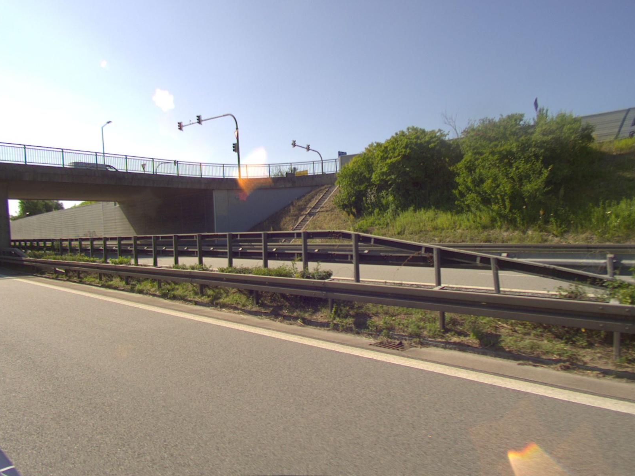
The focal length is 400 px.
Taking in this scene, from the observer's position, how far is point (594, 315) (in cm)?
461

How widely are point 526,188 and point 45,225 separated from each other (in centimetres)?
8309

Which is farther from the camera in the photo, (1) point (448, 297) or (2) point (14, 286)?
(2) point (14, 286)

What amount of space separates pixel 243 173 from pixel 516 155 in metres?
22.3

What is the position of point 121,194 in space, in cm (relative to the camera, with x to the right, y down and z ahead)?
(-1772, -382, 3453)

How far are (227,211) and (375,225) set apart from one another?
1494 cm

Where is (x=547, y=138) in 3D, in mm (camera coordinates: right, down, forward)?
(11393, -4802, 20575)

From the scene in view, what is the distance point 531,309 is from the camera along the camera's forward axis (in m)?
4.96

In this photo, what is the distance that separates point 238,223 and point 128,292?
24.4m

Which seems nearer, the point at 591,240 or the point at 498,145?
the point at 591,240

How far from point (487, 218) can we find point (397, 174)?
6221 mm

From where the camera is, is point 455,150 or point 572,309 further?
point 455,150

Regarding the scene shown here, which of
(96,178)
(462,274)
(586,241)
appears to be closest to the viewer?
(462,274)

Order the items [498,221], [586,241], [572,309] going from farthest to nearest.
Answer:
1. [498,221]
2. [586,241]
3. [572,309]

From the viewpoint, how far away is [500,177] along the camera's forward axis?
21476 millimetres

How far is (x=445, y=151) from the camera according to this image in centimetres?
2520

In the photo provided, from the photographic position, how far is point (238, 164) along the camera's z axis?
3562cm

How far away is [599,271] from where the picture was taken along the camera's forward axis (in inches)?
239

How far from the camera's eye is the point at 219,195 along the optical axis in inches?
1364

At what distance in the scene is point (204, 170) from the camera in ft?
110

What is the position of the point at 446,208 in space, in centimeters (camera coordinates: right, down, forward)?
(759, -172, 2413)

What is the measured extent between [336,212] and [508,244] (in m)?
13.1

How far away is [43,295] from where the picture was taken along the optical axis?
11.1 meters
